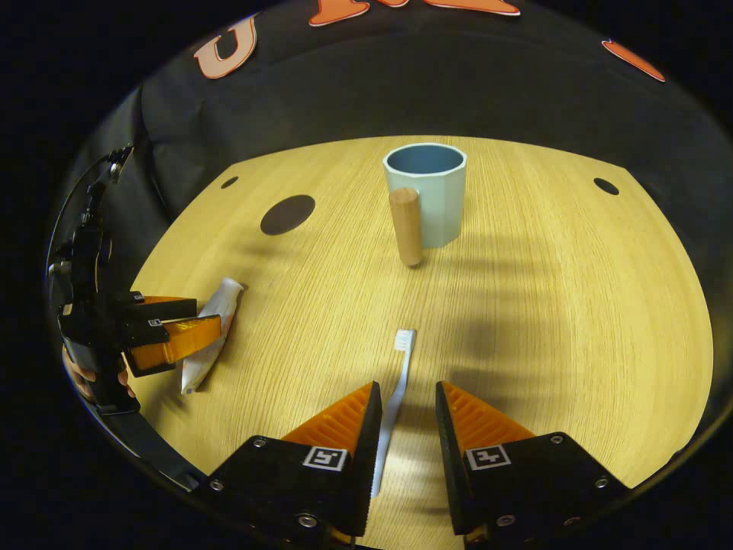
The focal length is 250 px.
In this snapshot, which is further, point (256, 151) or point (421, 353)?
point (256, 151)

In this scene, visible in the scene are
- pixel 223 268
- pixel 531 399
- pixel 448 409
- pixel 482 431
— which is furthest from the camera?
pixel 223 268

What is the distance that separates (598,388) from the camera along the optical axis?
105mm

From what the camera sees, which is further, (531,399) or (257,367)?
(257,367)

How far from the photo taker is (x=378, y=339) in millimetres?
187

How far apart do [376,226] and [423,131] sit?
371 mm

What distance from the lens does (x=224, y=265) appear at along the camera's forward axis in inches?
11.66

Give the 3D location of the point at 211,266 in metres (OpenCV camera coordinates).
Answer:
(-0.229, -0.016, 0.306)

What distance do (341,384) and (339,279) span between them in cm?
11.0

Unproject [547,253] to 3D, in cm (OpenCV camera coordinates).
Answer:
(18.2, -2.6, 19.8)

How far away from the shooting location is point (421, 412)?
0.471ft

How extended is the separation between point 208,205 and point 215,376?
460mm

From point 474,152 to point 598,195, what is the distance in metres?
0.237

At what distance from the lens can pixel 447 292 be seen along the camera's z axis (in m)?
0.198

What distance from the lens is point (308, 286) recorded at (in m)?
0.237

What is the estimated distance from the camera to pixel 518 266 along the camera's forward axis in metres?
0.197

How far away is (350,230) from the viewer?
10.77 inches

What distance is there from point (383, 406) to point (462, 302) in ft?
0.372

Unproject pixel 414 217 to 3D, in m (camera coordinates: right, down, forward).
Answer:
(0.032, -0.044, 0.157)

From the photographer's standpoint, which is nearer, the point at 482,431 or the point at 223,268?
the point at 482,431

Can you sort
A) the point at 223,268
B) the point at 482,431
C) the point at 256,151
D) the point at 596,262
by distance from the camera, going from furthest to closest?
1. the point at 256,151
2. the point at 223,268
3. the point at 596,262
4. the point at 482,431

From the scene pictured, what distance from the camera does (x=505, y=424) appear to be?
0.250 feet

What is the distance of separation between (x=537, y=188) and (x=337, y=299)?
31.6 cm
